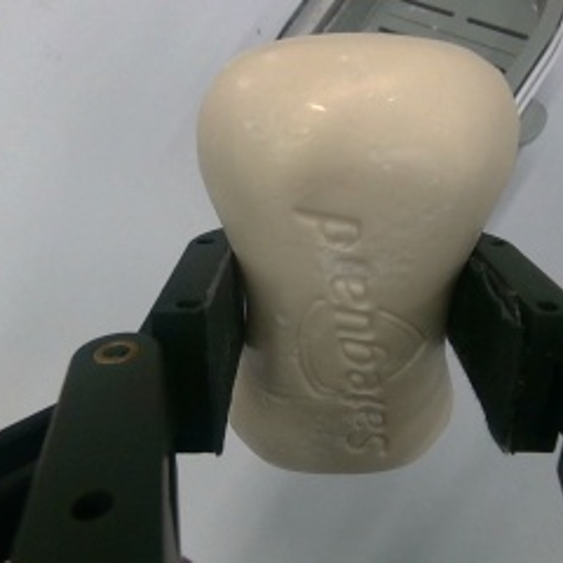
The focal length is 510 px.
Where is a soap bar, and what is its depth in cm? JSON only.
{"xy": [357, 125], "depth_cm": 7.9}
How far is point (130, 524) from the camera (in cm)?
4.8
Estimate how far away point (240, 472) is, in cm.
21.8
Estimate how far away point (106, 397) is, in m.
0.065
